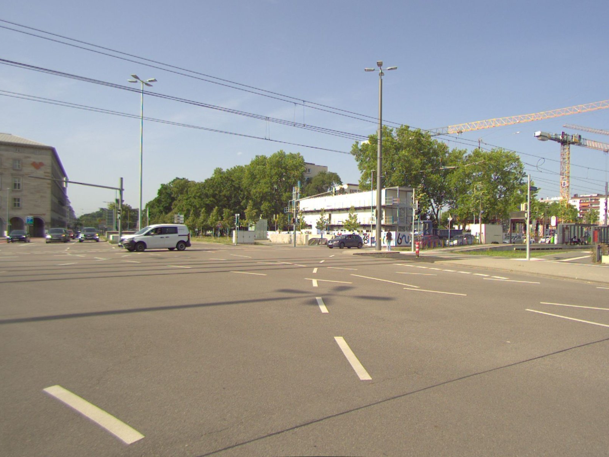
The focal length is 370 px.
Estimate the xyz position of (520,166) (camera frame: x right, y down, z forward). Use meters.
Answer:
(41.53, -11.34, 70.13)

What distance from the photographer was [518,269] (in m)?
13.6

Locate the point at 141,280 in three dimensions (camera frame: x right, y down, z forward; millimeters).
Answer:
(-4230, 1307, 9957)

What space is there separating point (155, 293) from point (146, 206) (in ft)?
111

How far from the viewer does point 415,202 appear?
90.5 feet

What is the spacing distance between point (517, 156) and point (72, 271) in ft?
255

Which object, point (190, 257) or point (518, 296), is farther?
point (190, 257)

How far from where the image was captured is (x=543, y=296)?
8.79 m

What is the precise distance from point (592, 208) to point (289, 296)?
64422 millimetres

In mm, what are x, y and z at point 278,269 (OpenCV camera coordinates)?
(-885, 1371, 13059)

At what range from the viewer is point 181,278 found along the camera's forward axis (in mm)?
10451

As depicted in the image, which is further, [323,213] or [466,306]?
[323,213]

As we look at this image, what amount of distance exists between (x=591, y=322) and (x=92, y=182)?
39070 millimetres

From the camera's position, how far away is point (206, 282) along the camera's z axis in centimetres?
981

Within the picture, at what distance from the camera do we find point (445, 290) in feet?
30.2

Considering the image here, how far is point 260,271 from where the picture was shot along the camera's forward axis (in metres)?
12.5

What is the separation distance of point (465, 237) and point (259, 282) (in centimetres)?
3031

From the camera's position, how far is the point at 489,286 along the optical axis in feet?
33.0

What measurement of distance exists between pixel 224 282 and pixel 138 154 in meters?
28.3

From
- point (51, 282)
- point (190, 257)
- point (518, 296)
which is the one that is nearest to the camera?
point (518, 296)

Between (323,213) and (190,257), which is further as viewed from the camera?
(323,213)

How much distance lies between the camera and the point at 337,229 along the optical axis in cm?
6619

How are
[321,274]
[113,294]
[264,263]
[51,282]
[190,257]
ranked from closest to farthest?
[113,294]
[51,282]
[321,274]
[264,263]
[190,257]
